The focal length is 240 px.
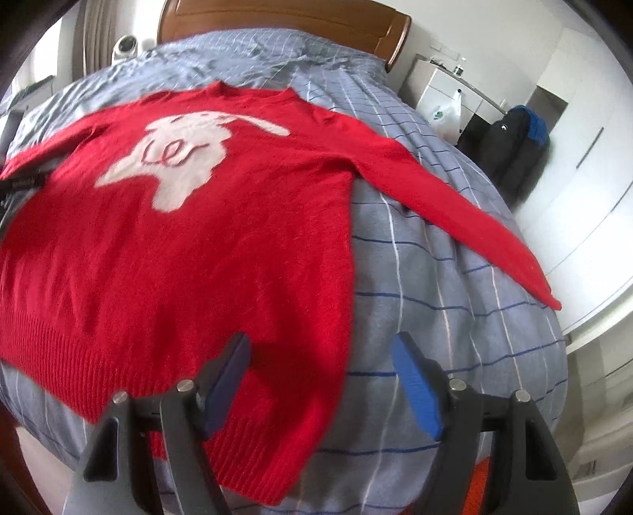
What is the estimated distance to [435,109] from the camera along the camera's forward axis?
1143 millimetres

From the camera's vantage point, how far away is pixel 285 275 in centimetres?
14.5

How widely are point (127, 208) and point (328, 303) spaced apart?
0.523ft

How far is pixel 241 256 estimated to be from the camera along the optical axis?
141 mm

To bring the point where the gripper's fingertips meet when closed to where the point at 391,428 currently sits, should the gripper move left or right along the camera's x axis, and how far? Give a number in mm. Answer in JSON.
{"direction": "right", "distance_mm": 41}

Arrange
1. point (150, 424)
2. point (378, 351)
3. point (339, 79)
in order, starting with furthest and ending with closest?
1. point (339, 79)
2. point (378, 351)
3. point (150, 424)

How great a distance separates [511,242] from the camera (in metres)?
0.245

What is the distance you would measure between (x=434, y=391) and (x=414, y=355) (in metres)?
0.024

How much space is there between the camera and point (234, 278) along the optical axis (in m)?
0.133

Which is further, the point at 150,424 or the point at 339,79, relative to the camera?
the point at 339,79

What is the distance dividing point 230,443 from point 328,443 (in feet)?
0.176

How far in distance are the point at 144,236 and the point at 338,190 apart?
16.2 cm

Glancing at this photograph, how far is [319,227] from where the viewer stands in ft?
0.563

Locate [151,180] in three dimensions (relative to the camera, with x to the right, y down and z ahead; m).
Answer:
(-0.137, -0.074, 0.154)

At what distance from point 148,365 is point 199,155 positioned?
18.4 centimetres

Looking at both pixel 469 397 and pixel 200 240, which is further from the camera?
pixel 200 240

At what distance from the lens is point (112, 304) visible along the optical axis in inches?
3.96

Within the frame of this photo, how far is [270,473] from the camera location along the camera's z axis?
92mm

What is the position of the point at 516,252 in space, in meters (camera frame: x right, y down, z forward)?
(0.253, -0.025, 0.237)

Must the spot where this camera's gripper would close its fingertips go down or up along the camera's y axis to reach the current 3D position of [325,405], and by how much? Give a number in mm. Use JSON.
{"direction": "down", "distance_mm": 33}

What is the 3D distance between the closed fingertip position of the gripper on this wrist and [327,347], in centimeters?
0.5

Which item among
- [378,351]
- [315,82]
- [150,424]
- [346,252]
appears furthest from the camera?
[315,82]

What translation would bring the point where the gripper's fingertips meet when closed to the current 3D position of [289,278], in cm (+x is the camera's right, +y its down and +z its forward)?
(-1.9, -3.3, 1.5)

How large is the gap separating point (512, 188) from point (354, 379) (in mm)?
1858

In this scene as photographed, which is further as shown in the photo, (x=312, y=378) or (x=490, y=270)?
(x=490, y=270)

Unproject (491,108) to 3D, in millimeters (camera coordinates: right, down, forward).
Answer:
(1158, -1105, 1056)

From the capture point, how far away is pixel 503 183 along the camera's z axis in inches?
50.16
